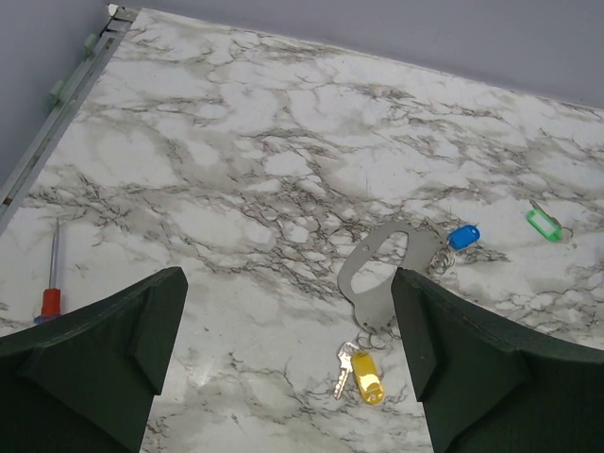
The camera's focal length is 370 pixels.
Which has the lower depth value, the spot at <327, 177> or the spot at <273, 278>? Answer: the spot at <273, 278>
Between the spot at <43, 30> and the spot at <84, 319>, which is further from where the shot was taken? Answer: the spot at <43, 30>
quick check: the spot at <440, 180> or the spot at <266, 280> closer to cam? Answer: the spot at <266, 280>
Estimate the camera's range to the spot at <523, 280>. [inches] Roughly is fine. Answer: about 17 inches
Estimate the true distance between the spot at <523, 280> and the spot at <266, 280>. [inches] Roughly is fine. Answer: about 12 inches
